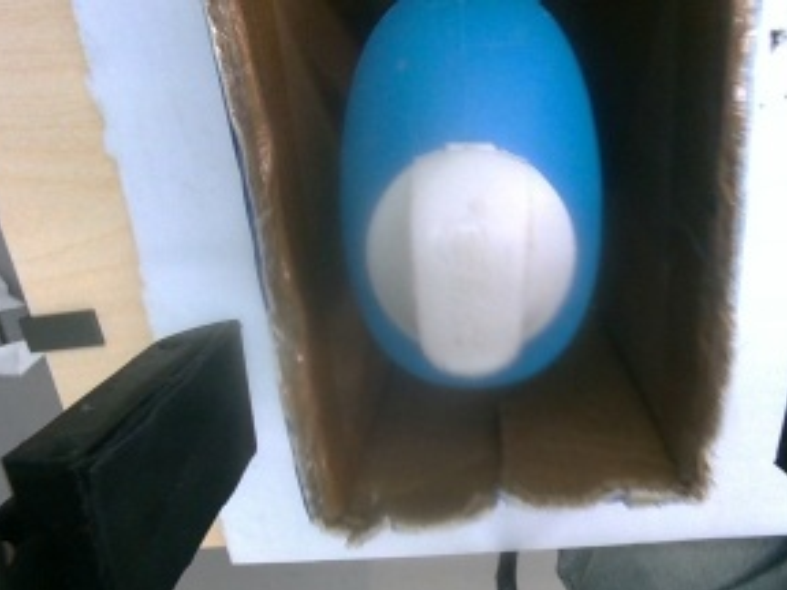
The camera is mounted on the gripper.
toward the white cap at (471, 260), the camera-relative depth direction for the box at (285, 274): closer
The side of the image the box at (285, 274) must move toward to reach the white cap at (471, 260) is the right.
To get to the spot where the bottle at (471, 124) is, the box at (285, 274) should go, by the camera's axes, 41 mm right, 20 mm up and 39 mm back.
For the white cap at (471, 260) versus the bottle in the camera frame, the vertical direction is down.
